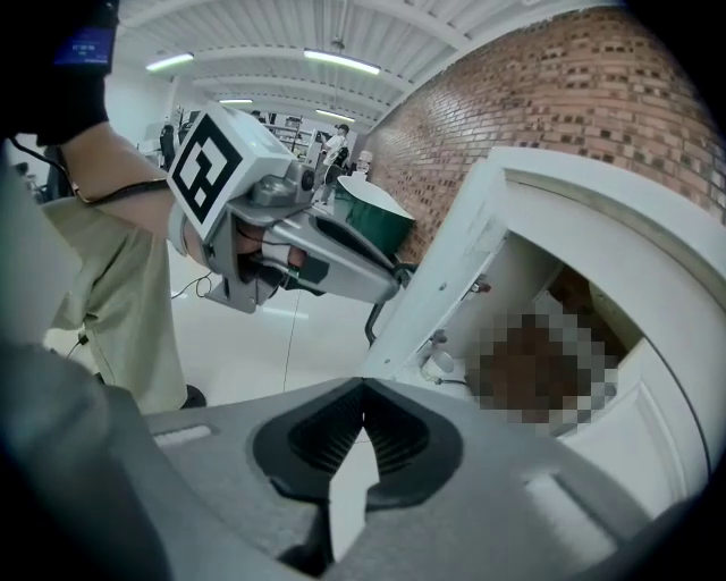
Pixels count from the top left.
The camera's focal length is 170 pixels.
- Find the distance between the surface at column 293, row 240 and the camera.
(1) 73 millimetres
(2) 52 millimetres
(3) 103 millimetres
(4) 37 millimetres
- 3
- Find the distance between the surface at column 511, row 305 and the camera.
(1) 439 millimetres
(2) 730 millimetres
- 1
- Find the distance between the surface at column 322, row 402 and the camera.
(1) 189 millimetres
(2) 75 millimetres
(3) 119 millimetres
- 2
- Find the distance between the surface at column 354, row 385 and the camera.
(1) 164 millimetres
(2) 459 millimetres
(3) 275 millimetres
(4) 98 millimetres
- 4
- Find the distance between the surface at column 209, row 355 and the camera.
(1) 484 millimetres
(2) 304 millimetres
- 1
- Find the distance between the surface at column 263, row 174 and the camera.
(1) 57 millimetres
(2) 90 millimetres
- 2
